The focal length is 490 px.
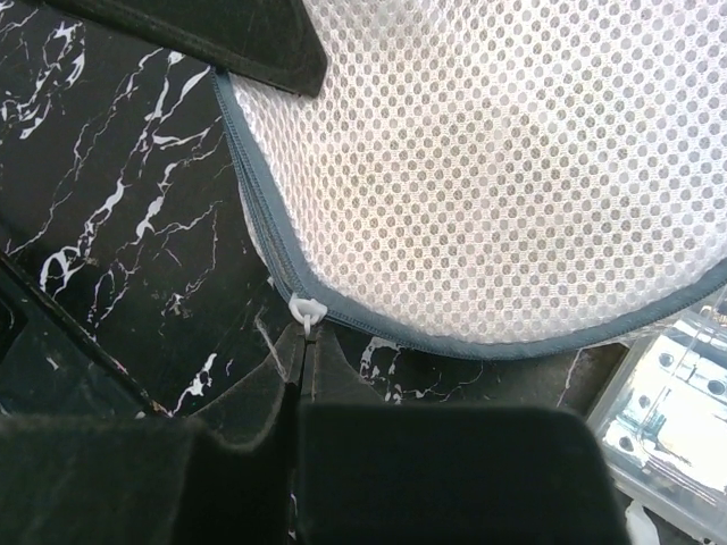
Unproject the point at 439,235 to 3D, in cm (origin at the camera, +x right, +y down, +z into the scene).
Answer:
(2.1, -1.0, 13.9)

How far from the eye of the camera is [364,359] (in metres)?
0.255

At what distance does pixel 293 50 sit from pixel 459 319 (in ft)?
0.286

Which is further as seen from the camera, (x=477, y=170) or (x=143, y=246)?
(x=143, y=246)

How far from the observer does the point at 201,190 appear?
300 mm

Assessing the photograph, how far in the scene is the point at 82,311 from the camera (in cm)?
30.3

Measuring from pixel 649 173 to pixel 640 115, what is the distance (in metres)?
0.015

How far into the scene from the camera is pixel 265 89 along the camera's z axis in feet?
0.462

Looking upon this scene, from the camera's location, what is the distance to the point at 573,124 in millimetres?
132

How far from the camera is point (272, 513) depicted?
5.9 centimetres

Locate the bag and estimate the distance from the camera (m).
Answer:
[533, 170], 0.133 m

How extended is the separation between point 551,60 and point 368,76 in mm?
48

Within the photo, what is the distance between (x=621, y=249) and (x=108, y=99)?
0.341 metres

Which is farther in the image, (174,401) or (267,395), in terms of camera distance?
(174,401)

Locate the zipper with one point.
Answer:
(262, 210)

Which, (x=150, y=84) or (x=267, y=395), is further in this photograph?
(x=150, y=84)

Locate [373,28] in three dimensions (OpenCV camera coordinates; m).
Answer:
(0.002, -0.068, 0.138)

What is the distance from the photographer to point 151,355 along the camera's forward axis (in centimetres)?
28.5

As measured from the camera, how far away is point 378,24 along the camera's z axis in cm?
13.8
